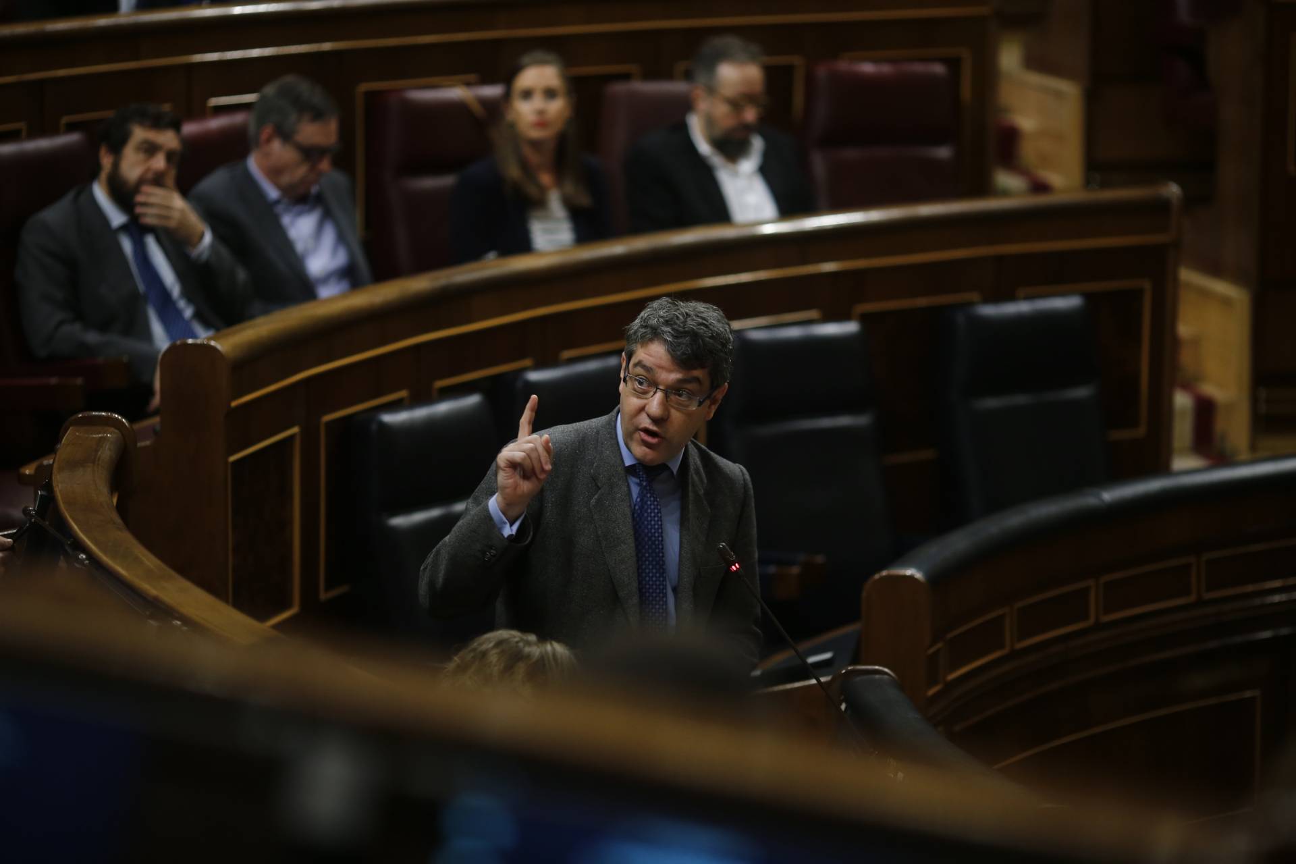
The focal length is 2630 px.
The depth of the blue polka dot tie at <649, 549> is four hundred seven centimetres.
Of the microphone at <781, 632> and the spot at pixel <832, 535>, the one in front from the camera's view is the microphone at <781, 632>.
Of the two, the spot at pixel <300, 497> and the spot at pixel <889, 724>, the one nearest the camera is the spot at pixel <889, 724>.
